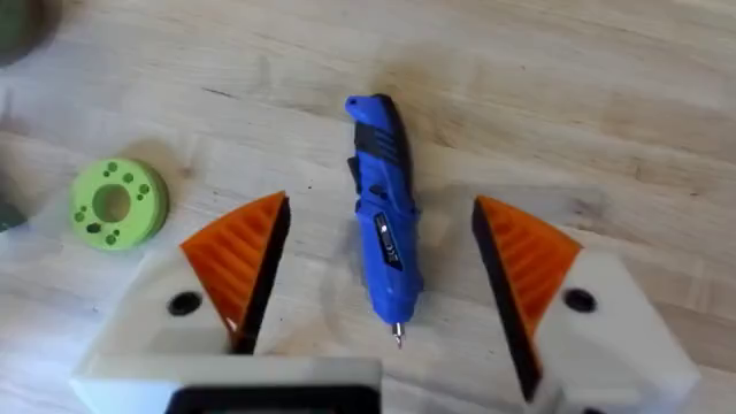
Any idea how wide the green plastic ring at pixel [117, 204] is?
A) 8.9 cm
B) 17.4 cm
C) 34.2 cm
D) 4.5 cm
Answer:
A)
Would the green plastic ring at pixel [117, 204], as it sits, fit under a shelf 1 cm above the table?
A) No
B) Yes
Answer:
A)
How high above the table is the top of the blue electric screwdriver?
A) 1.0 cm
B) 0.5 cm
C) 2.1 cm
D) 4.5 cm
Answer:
D)
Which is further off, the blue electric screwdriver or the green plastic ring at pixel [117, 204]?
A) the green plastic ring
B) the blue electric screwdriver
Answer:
A)
